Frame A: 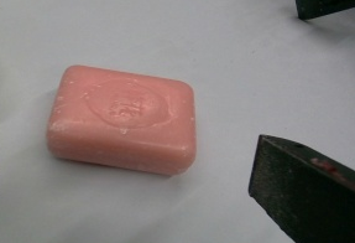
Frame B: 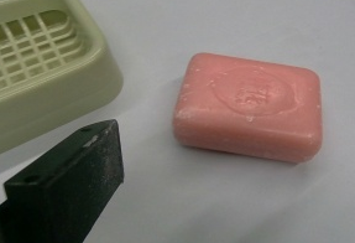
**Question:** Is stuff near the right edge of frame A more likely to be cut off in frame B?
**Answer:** yes

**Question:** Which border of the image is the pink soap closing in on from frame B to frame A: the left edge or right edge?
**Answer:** left edge

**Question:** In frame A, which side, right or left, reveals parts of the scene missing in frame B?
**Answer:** right

